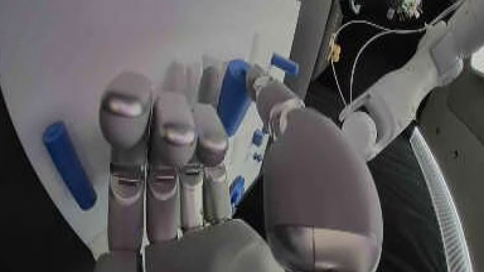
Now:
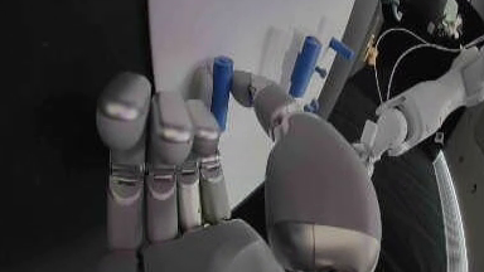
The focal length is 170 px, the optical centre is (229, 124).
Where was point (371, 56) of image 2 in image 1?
[333, 53]
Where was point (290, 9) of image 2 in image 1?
[192, 43]
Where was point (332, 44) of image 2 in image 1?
[273, 62]
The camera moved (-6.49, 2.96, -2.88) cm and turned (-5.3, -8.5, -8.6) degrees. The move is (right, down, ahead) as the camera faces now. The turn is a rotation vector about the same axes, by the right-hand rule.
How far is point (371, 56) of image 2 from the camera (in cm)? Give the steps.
In image 1: (333, 53)
Lens distortion: too large to triangulate
Depth ≈ 152.6 cm
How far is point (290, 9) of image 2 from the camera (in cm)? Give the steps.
In image 1: (192, 43)
Lens distortion: too large to triangulate
Depth ≈ 15.4 cm
